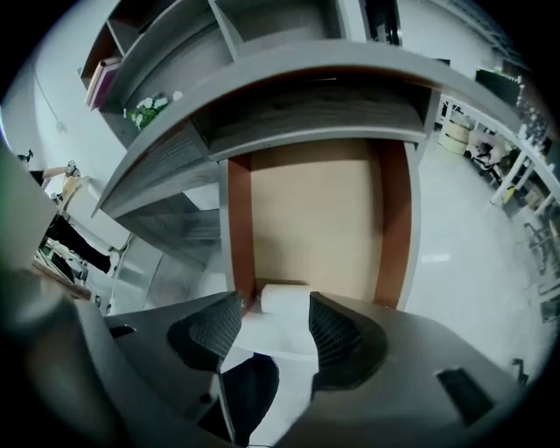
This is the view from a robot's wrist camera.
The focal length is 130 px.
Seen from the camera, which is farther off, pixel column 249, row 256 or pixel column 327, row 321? Pixel column 249, row 256
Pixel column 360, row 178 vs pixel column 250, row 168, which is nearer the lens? Pixel column 360, row 178
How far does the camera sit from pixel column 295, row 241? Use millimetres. 173 mm
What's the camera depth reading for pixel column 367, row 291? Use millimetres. 152 mm
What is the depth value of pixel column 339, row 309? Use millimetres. 62 mm
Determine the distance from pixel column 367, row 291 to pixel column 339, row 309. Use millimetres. 135 mm
